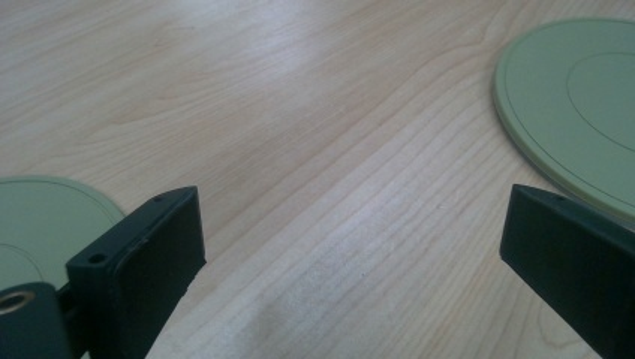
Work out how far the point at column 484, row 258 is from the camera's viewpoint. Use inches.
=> Close to 5.8 in.
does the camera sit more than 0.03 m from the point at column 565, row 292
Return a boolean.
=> true
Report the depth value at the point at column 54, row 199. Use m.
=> The point at column 54, row 199 sits about 0.163 m away.
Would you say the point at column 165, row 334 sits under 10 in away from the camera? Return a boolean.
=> true
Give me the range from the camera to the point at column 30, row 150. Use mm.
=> Depth: 188 mm.
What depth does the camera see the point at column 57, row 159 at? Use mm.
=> Maybe 184 mm.
